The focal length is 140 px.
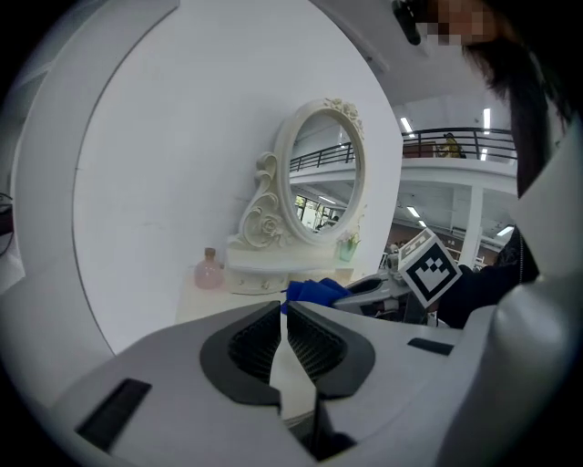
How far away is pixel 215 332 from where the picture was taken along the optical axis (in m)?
0.055

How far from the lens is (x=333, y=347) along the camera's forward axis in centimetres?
5.5

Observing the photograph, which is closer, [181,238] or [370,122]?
[181,238]

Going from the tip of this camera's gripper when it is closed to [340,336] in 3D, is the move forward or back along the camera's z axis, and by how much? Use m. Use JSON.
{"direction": "back", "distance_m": 0.055}

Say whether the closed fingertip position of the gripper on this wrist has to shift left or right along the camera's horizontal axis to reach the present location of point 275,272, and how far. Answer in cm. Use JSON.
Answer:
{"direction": "left", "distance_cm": 4.7}

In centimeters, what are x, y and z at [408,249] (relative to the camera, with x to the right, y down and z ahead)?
(17.3, 2.4, 16.2)

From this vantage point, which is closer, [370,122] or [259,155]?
[259,155]

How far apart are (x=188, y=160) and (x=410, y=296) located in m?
0.593

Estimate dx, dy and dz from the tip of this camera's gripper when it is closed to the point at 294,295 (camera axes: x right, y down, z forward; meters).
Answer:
(0.001, 0.057, 0.122)

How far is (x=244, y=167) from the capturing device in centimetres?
42.9

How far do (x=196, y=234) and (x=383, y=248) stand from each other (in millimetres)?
1340

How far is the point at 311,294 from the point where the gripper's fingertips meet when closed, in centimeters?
12.0

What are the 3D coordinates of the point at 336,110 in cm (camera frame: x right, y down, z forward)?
(20.7, -54.0, 46.9)

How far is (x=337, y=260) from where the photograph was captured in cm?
63.6

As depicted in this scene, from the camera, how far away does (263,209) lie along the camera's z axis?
44.4 cm

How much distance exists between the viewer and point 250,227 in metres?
0.430

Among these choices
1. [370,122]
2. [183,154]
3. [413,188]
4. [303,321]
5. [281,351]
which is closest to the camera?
[303,321]

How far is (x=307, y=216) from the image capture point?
1.907 ft

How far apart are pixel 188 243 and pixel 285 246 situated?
345mm

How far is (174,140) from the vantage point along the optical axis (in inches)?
11.73

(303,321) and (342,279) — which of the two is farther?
(342,279)

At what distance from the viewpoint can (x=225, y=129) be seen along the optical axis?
0.363 m

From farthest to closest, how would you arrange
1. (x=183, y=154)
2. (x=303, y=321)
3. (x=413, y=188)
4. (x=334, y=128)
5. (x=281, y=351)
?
(x=413, y=188)
(x=334, y=128)
(x=183, y=154)
(x=281, y=351)
(x=303, y=321)

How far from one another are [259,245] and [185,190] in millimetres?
300

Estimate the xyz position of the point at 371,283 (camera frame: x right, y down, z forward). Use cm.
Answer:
(14.6, 8.9, 21.7)

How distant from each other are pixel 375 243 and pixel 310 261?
70.7 cm

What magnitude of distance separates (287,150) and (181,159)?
0.339m
